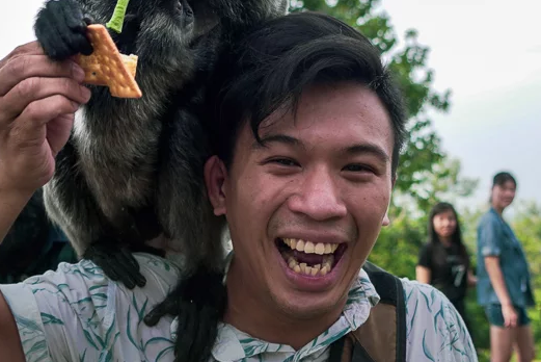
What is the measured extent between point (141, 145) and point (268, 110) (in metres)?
0.94

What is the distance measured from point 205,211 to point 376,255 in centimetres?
912

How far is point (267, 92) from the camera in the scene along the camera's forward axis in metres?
1.60

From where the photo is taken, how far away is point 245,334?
5.39 ft

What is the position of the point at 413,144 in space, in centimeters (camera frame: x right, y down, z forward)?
(204, -53, 1257)

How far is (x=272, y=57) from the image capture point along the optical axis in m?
1.65

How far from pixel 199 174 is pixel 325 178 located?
904 mm

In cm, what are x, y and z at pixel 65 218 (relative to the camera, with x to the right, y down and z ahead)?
(-64, 12, 268)

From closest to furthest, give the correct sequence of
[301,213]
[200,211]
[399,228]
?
[301,213] → [200,211] → [399,228]

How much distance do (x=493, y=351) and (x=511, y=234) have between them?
942 millimetres

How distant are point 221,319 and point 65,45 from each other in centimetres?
64

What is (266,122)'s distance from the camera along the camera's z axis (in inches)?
63.3

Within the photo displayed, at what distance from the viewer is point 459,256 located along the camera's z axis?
7198 millimetres

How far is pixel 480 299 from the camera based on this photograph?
7315 millimetres

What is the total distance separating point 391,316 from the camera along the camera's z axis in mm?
1686

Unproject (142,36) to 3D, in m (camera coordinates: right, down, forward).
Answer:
(-0.37, -0.42, 2.50)

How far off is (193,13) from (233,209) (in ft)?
4.00

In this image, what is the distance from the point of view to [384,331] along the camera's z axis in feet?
5.44

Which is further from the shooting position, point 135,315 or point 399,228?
point 399,228

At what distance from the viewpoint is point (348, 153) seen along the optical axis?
159 centimetres

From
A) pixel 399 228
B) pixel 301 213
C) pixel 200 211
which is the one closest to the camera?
pixel 301 213

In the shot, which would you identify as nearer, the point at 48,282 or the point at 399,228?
the point at 48,282

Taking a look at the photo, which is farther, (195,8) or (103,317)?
(195,8)
